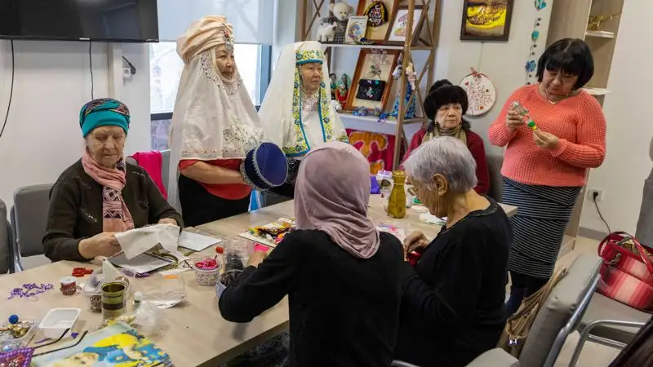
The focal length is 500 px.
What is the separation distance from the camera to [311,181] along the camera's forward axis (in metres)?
1.21

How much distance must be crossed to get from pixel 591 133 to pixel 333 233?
1.78 metres

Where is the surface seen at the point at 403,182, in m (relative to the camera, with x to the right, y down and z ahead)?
(0.36, -0.01, 2.30)

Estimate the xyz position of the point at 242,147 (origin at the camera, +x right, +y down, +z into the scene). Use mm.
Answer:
(-377, -164, 2232)

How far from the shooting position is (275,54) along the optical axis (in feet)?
14.5

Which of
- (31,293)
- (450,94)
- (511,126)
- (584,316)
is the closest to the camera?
(31,293)

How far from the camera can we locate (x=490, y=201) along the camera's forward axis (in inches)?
64.6

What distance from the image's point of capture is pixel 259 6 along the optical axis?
417cm

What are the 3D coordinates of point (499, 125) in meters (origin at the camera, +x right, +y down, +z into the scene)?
(0.91, -0.31, 2.61)

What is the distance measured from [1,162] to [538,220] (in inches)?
113

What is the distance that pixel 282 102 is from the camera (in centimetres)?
254

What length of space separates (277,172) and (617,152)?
320cm

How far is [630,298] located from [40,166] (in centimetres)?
309

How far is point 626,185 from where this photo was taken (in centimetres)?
401

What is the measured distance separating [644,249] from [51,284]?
2275 millimetres

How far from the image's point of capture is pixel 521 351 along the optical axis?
1528 millimetres

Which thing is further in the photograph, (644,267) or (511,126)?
(511,126)

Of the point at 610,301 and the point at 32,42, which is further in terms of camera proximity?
the point at 32,42

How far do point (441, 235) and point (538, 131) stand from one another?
1.12m

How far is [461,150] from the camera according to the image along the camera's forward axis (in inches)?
62.1

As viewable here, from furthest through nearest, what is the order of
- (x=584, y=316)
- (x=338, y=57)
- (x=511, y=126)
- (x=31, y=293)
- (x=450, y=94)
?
1. (x=338, y=57)
2. (x=450, y=94)
3. (x=511, y=126)
4. (x=584, y=316)
5. (x=31, y=293)

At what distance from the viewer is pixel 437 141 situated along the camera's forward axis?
162 centimetres

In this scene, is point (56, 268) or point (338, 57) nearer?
point (56, 268)
